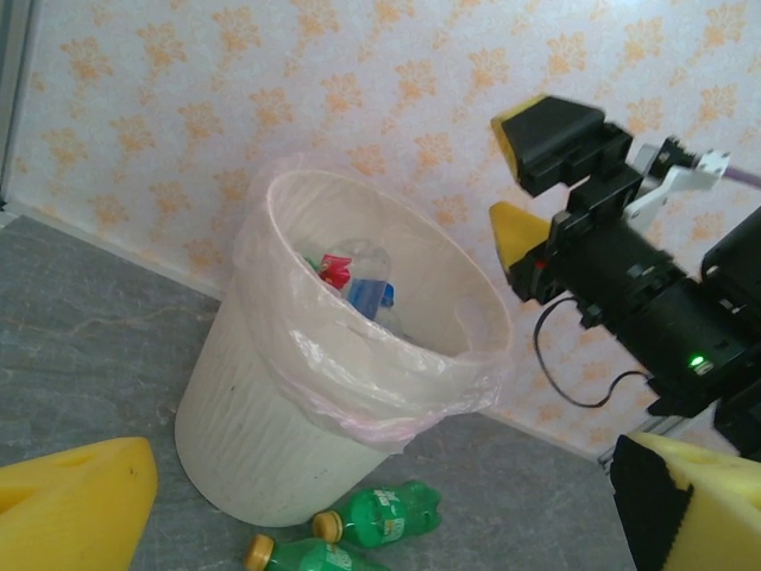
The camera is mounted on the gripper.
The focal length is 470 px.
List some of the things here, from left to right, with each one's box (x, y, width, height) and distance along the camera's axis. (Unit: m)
white trash can: [175, 170, 335, 357]; 0.366 m
green plastic bottle: [313, 481, 128, 67]; 0.504 m
clear plastic bottle: [319, 239, 72, 81]; 0.434 m

